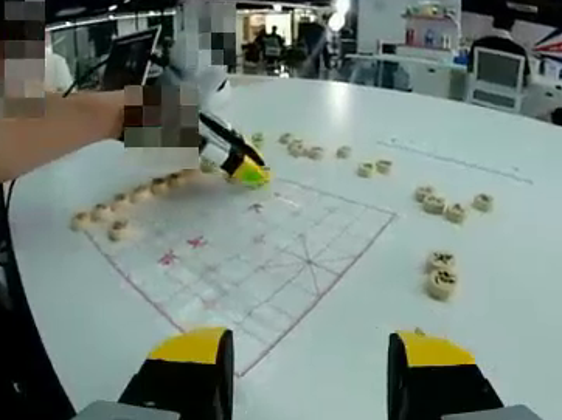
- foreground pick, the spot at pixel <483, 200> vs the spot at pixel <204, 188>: The spot at pixel <483, 200>.
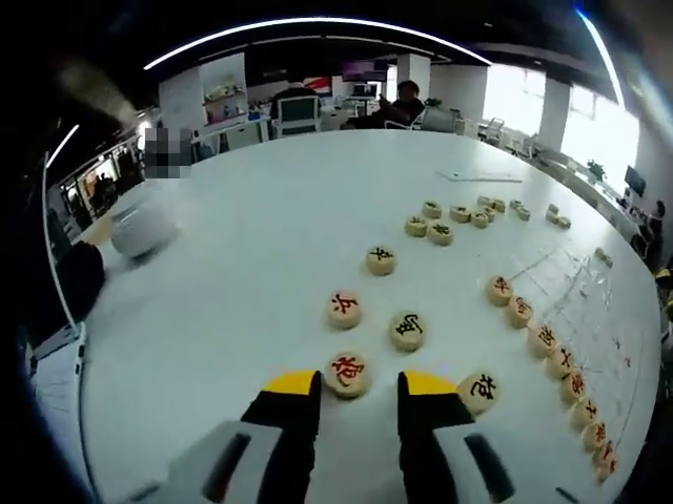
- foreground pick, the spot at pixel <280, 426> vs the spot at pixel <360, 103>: The spot at pixel <280, 426>.
